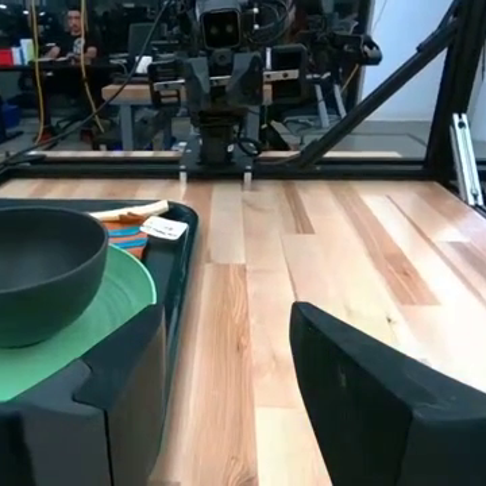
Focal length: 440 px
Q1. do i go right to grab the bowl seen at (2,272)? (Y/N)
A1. N

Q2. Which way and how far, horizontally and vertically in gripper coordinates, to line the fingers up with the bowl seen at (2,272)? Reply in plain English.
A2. In the end effector's frame, pointing the fingers straight at the bowl seen at (2,272) calls for a shift of 17.3 cm left and 9.1 cm down.

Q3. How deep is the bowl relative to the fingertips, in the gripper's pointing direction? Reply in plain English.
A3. Along the tool axis, the bowl sits beyond the tool tip by 24.4 cm.

